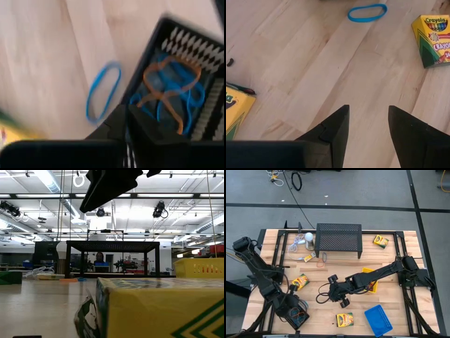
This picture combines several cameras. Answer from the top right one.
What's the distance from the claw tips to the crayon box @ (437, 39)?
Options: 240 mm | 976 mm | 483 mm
240 mm

